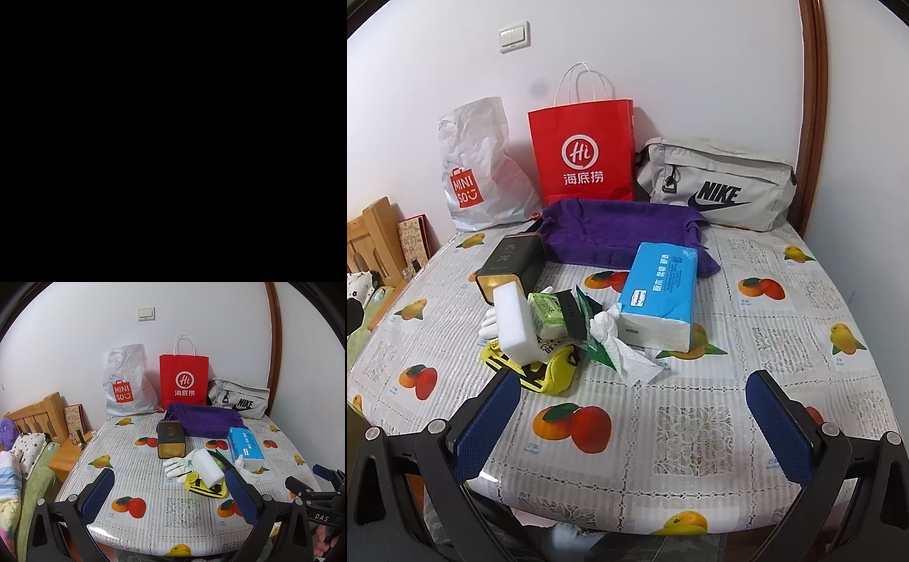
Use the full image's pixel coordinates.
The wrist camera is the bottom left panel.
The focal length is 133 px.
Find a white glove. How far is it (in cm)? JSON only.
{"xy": [180, 466], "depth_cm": 35.2}
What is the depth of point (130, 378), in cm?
49.2
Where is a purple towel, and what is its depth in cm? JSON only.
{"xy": [204, 420], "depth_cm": 57.9}
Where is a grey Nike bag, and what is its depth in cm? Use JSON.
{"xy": [241, 399], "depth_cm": 57.5}
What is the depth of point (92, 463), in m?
0.364
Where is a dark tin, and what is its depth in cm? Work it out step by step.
Pixel: (171, 440)
Opposite edges: (157, 439), (184, 439)
Size in pixels = 184 - 157 = 27 px
Actual size ≈ 7.7 cm
Depth = focal length × actual size / size in pixels = 133 × 7.7 / 27 = 37.9 cm
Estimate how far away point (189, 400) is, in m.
0.643
